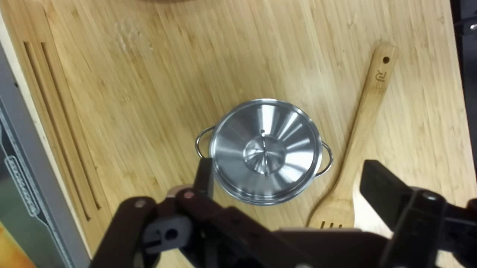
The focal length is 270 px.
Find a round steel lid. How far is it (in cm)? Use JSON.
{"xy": [265, 148], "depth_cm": 30.1}
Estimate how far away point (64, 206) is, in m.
0.326
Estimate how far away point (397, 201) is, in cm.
12.6
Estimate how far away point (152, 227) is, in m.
0.104
